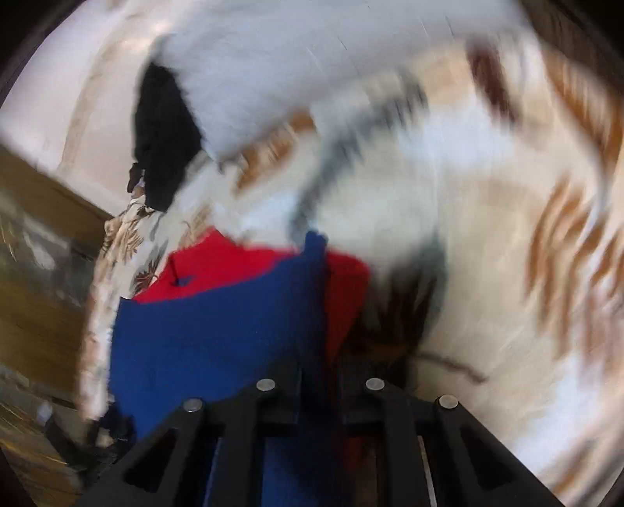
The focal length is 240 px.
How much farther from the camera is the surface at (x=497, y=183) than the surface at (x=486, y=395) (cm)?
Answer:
Around 2.1 cm
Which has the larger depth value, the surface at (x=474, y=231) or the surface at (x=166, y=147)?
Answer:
The surface at (x=166, y=147)
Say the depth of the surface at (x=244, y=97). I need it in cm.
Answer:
Around 23.3 cm
